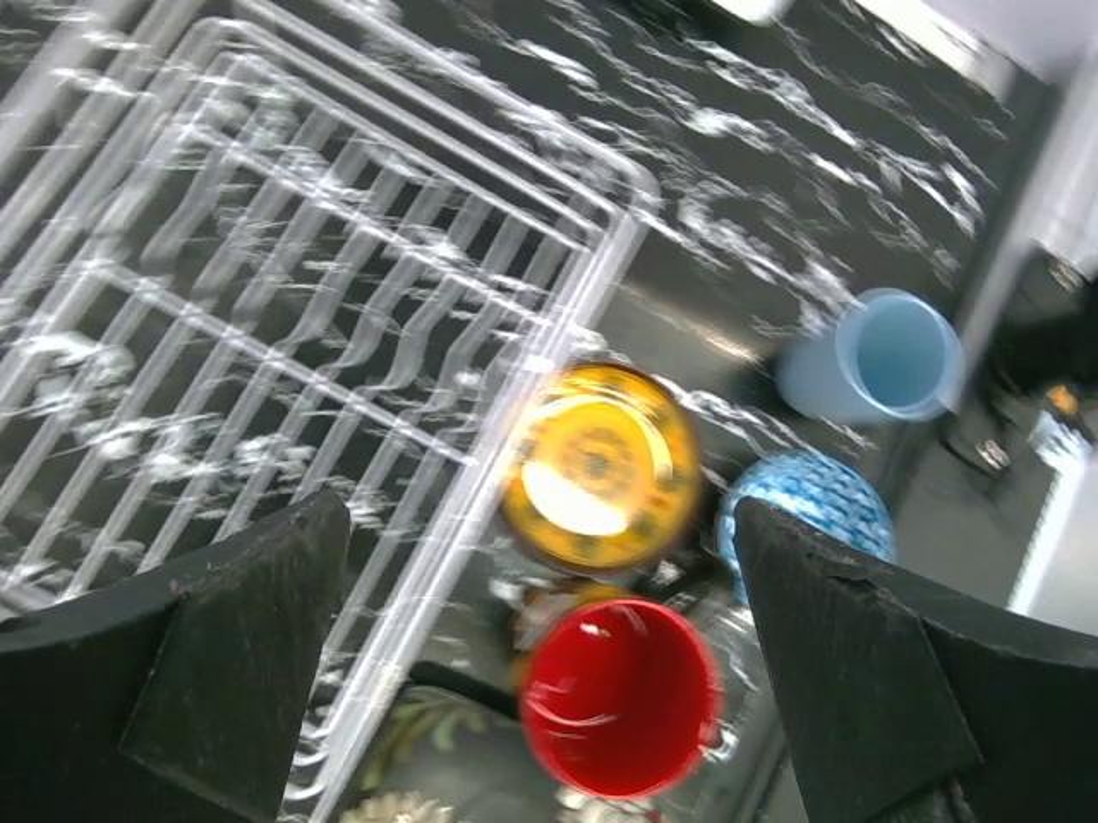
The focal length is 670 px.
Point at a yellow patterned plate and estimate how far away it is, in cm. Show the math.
Pixel: (604, 484)
Opposite edges: (577, 569), (639, 373)
Apparent span = sqrt((639 - 577)^2 + (569 - 373)^2) = 206 px
Physical span ≈ 14.5 cm
Distance = focal length * physical span / apparent span = 670 * 14.5 / 206 = 47.2 cm
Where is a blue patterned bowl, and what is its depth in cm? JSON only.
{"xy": [807, 484], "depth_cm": 44.7}
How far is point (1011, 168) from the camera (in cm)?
57.7
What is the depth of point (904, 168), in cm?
55.7
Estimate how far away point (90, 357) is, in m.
0.431
